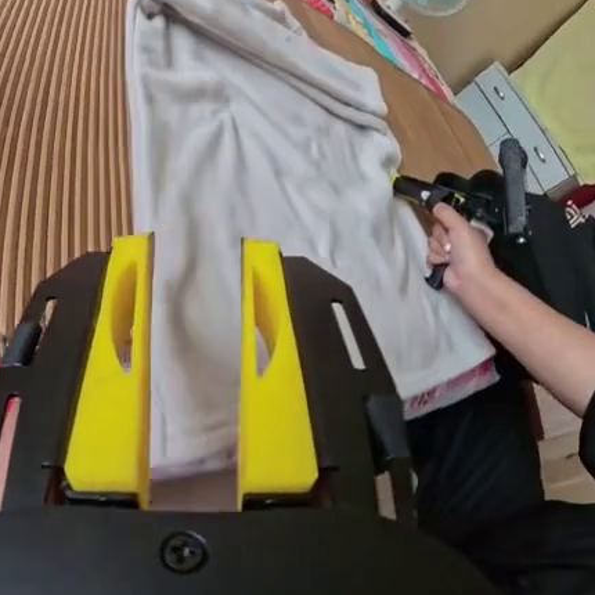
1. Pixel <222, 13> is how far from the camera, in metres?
0.405 m
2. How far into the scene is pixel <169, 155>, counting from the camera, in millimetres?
312 mm
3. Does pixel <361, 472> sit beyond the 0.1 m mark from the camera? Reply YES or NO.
NO
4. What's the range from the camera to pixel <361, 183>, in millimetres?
535 mm
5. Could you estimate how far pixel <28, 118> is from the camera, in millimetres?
244 mm
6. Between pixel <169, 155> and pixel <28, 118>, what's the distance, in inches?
5.1 in
